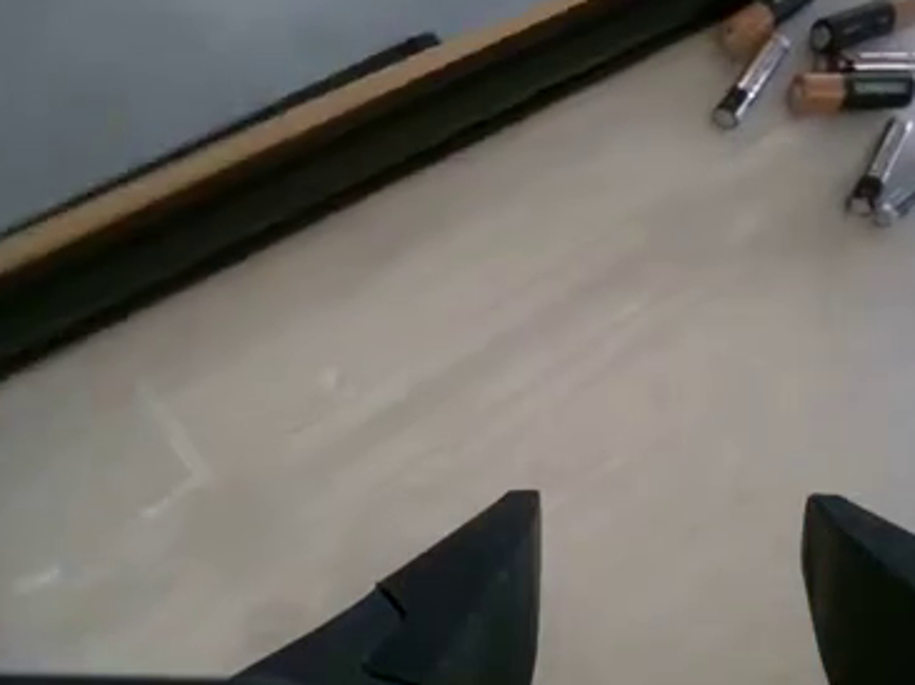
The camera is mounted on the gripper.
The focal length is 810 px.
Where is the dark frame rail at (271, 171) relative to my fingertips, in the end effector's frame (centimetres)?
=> It's 10.5 cm left, 3.4 cm up and 16.1 cm forward.
